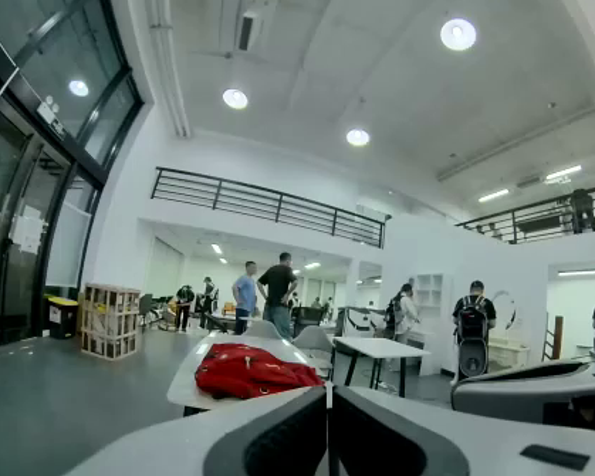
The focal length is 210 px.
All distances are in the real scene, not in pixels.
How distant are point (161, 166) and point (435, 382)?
709.5cm

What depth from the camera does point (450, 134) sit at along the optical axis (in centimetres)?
417.2

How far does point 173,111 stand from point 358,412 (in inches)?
236.89

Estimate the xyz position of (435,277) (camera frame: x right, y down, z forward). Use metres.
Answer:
(2.663, 0.692, 3.593)

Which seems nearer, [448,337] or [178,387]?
[178,387]

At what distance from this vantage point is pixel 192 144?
5242mm

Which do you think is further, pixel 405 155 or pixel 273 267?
pixel 405 155

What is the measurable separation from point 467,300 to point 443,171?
494.6cm

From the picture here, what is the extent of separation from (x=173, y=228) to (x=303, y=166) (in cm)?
356.1

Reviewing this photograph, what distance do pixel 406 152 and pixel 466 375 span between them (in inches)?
209.19

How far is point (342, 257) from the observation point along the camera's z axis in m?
5.420

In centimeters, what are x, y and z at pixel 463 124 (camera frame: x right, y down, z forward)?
(349.5, -270.9, 379.1)

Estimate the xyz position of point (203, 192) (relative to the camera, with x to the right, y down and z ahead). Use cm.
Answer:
(-217.4, -109.6, 497.4)

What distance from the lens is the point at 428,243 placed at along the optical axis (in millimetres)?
4125

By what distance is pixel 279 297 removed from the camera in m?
3.034

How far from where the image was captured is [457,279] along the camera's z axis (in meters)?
3.168

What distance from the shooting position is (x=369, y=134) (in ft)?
16.213

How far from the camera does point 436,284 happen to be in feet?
11.479

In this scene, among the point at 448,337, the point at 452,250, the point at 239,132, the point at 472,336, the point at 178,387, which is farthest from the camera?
the point at 239,132

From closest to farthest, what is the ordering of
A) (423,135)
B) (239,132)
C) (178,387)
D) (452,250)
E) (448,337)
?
(178,387), (448,337), (452,250), (423,135), (239,132)

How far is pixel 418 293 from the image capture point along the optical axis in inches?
151.14

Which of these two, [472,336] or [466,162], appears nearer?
[472,336]

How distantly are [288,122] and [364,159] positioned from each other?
2214 millimetres
